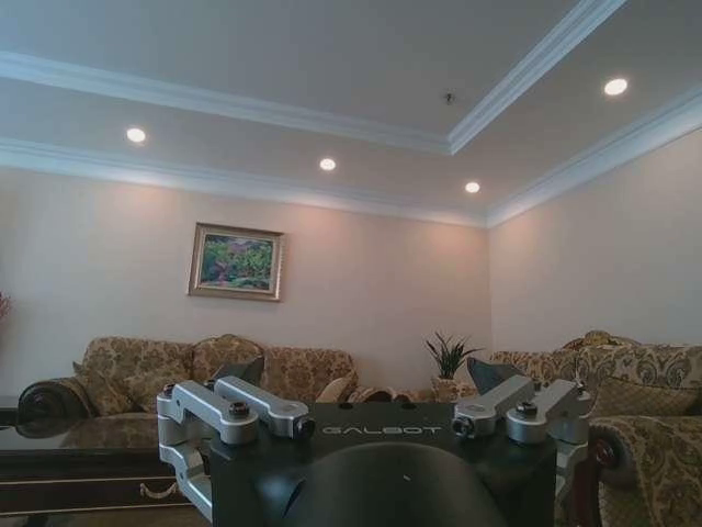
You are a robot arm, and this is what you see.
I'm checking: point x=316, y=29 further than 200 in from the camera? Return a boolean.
false
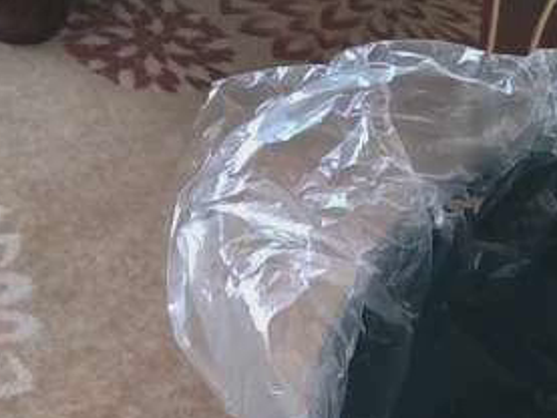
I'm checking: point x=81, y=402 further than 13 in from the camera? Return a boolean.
true
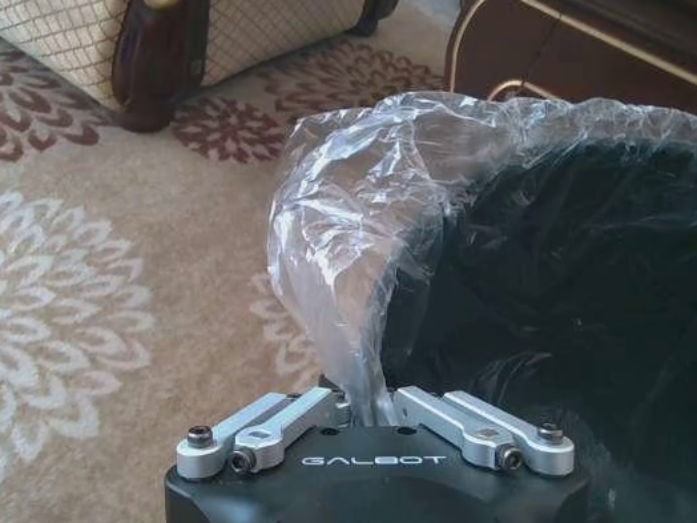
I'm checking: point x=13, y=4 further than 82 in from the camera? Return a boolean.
false
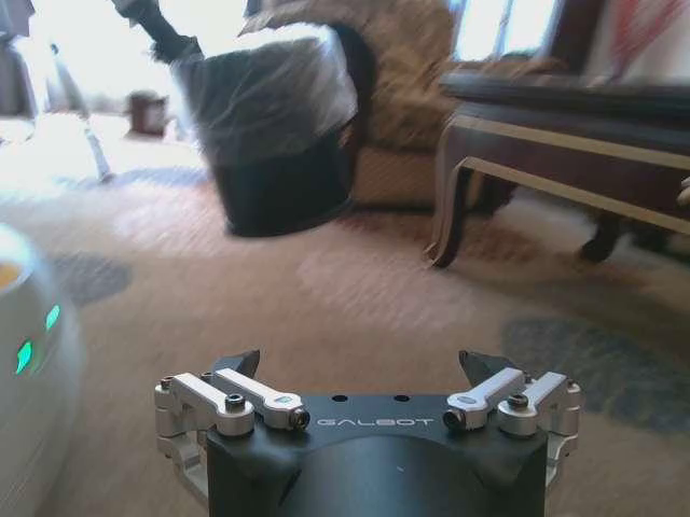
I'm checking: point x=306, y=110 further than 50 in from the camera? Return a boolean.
false
